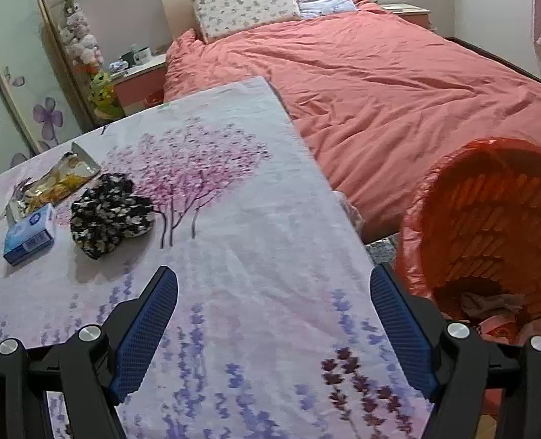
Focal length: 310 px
Would you say the spot at pixel <299, 3> is behind the red cover at pixel <403, 87>, depth-wise, from the camera's view? Answer yes or no.

Yes

What distance is the spot at pixel <215, 187> from the camera at? I need it in millimetres.

~278 mm

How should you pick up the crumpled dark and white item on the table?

Close your fingers gently around its raised middle and lift it straight up so the cloth beneath isn't dragged along.

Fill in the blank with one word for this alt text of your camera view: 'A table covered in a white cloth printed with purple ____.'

Flowers

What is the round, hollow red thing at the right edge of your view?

A red basket or tub

depth of the spot at pixel <128, 261>
I need it in millimetres.

~236 mm

